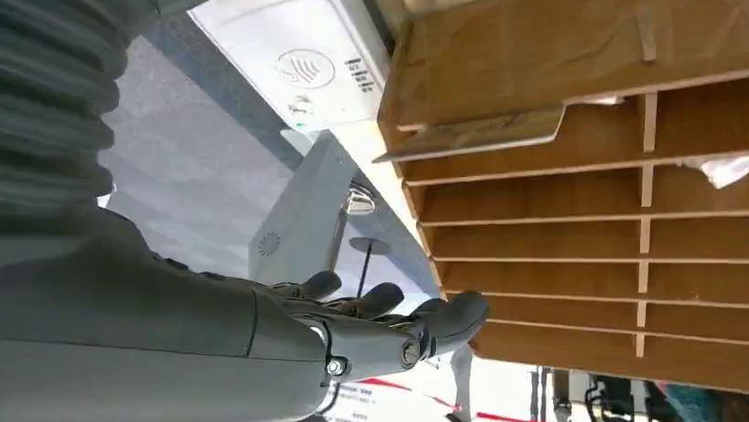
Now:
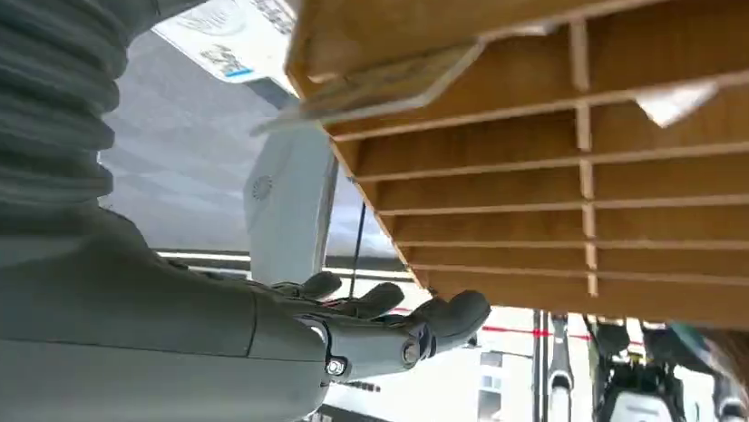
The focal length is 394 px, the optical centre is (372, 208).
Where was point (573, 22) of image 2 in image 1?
[647, 94]
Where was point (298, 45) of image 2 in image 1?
[390, 99]
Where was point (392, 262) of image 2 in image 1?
hidden
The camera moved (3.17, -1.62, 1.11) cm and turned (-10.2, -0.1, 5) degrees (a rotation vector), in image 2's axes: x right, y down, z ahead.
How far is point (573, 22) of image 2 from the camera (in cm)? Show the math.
Match in image 1: (647, 94)
Lens distortion: small
Without the rotation = (647, 94) rotated by (10.2, 0.1, -5) degrees = (654, -14)
Parallax in x = 654 - 573 = 81 px
Pixels from centre = 654 - 372 = 282 px
Depth = (focal length × move right - pixels from centre × move ahead) / parallax = (394 × 3.17 - 282 × 1.11) / 81 = (1248.98 - 313.02) / 81 = 935.96 / 81 = 11.6 cm
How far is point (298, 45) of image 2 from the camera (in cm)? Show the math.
Match in image 1: (390, 99)
Lens distortion: small
Without the rotation = (390, 99) rotated by (10.2, 0.1, -5) degrees = (379, 17)
Parallax in x = 379 - 298 = 81 px
Pixels from centre = 379 - 372 = 7 px
Depth = (focal length × move right - pixels from centre × move ahead) / parallax = (394 × 3.17 - 7 × 1.11) / 81 = (1248.98 - 7.77) / 81 = 1241.21 / 81 = 15.3 cm
